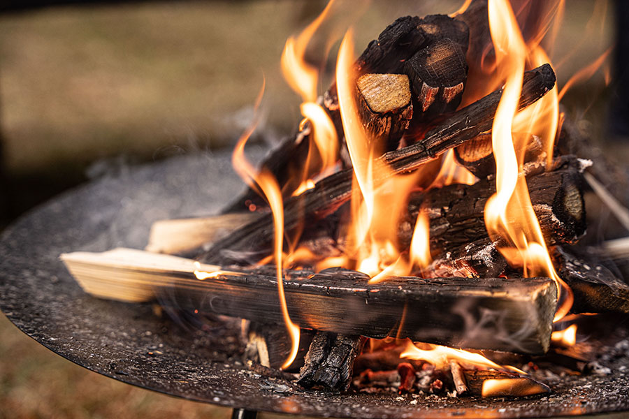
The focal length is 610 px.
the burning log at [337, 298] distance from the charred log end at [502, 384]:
10.2 cm
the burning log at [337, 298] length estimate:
26.9 cm
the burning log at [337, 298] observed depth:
33.6 cm
